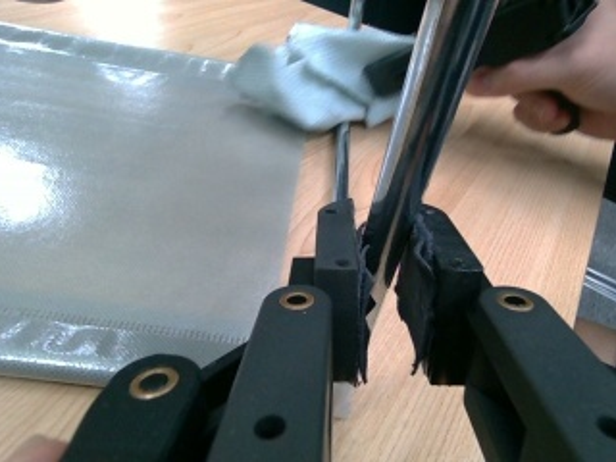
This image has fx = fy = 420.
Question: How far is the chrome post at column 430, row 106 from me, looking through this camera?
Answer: Roughly 7.3 cm

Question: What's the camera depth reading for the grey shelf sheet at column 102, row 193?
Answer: Roughly 22.1 cm

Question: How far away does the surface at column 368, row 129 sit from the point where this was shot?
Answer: Roughly 30.8 cm

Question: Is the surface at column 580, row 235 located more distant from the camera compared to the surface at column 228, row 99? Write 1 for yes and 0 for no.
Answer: 0

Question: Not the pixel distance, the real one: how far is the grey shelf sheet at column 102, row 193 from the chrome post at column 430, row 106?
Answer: Roughly 19.5 cm

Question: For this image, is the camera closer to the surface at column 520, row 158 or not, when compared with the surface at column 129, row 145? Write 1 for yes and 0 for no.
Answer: 0

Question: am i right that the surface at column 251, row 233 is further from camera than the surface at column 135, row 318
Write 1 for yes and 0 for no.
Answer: 1

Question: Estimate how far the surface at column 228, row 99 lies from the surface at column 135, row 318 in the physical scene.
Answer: Roughly 19.3 cm

